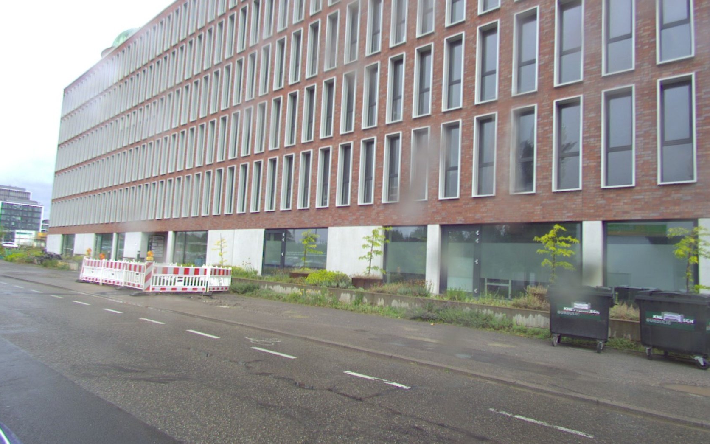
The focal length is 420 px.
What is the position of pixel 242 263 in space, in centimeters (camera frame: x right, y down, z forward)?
(-648, 235, 2415)

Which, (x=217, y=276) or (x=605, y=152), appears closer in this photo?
(x=605, y=152)

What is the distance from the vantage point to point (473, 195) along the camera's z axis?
15393 mm

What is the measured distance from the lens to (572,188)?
13.4 metres

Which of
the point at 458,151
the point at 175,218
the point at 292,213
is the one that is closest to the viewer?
the point at 458,151

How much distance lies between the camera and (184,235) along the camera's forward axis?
31077mm

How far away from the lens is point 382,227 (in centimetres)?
1579

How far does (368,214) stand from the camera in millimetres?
18520

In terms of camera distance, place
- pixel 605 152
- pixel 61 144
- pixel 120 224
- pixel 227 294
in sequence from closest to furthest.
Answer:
pixel 605 152 < pixel 227 294 < pixel 120 224 < pixel 61 144

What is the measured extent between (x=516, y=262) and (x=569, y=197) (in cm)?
260

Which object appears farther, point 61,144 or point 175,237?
point 61,144

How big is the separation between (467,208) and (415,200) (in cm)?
225

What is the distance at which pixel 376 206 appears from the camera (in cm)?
1834

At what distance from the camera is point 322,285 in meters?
16.3

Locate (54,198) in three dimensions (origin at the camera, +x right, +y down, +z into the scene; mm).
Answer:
(-37166, -2859, 50958)

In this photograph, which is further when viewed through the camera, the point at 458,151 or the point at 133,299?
the point at 458,151

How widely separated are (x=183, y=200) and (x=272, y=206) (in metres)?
10.1

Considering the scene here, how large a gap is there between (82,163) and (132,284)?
37.5 metres

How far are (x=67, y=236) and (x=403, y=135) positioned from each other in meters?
45.3

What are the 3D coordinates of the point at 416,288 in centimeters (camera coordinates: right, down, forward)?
(204, 212, 1405)

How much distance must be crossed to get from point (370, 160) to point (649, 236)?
11.0 m

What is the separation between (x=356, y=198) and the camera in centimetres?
1909

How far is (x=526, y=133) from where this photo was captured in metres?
17.5
